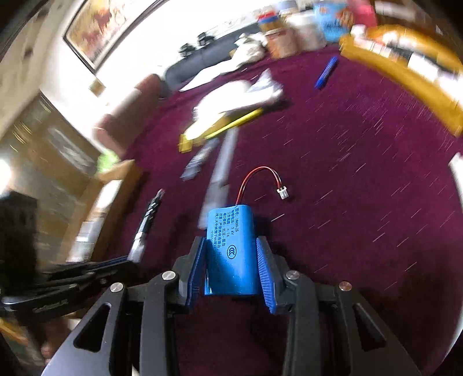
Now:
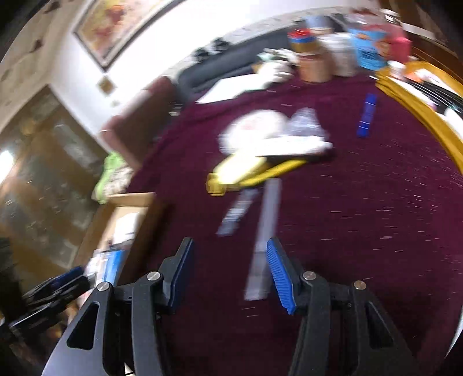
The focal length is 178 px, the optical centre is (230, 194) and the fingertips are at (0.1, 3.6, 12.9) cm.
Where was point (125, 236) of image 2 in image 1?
[107, 200]
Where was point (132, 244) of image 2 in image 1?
[111, 206]
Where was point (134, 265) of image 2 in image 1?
[113, 226]
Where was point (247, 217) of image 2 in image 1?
[208, 160]
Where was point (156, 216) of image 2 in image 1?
[135, 181]
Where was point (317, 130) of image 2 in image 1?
[270, 84]
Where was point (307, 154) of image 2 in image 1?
[260, 104]
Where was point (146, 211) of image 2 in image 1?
[126, 175]
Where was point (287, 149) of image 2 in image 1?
[243, 102]
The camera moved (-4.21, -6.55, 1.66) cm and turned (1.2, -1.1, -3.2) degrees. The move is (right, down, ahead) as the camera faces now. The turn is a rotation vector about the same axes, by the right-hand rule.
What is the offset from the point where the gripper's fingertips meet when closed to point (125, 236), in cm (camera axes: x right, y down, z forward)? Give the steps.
In image 1: (107, 200)
Lens distortion: too large to triangulate
Depth by eye ≈ 24.9 cm
Right of the camera ≈ -17.2 cm
Down from the camera ≈ 6.8 cm
From the fingertips = (right, down, depth) - fingertips = (-17.2, 6.8, 24.9) - (0.1, 3.6, 12.9) = (-17.3, 3.2, 12.0) cm
Between the fingers? no
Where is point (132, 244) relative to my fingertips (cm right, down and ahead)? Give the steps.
In image 1: (111, 206)
Lens distortion: too large to triangulate
Depth by eye ≈ 22.8 cm
Right of the camera ≈ -14.7 cm
Down from the camera ≈ 7.4 cm
From the fingertips = (right, down, depth) - fingertips = (-14.7, 7.4, 22.8) - (0.1, 3.6, 12.9) = (-14.8, 3.8, 9.9) cm
Between the fingers? no
